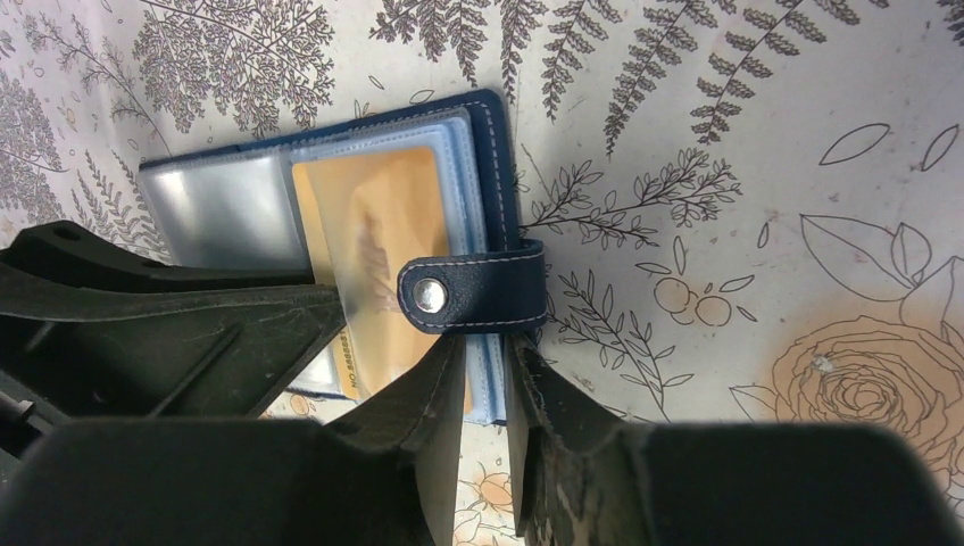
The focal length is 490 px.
Only counting the approach direction, the wallet is forward of the fingertip plane by six centimetres.
For the fingers to line up with the wallet, the hand should shift ten centimetres to the left.
